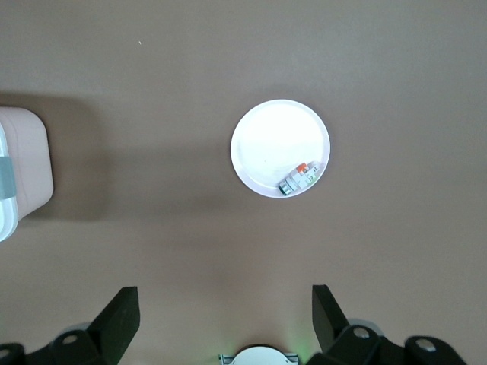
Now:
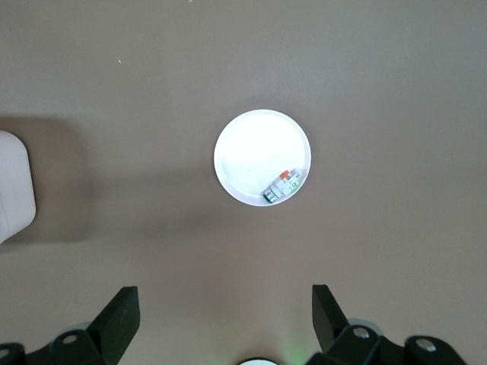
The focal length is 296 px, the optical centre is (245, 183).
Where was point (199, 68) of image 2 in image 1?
[221, 53]
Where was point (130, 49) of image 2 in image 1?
[151, 29]
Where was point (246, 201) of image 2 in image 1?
[260, 192]
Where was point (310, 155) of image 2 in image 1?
[329, 149]
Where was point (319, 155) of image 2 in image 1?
[339, 149]
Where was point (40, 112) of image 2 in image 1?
[60, 91]
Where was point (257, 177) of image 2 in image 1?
[273, 168]
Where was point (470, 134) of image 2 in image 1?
out of view
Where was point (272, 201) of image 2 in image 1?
[286, 193]
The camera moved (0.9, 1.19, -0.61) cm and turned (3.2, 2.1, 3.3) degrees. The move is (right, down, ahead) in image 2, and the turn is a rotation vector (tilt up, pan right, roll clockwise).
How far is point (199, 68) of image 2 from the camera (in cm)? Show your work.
In image 1: (221, 53)
Lens distortion: small
With the camera's turn undone = (221, 53) rotated by (-3.2, -2.1, -3.3) degrees = (204, 74)
Parallax in y = 74 − 68 = 6 px, too small to triangulate
Depth ≈ 54.1 cm
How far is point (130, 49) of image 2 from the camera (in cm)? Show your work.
In image 1: (151, 29)
Lens distortion: small
With the camera's turn undone = (151, 29) rotated by (-3.2, -2.1, -3.3) degrees = (133, 53)
Parallax in y = 53 − 49 = 4 px, too small to triangulate
Depth ≈ 53.3 cm
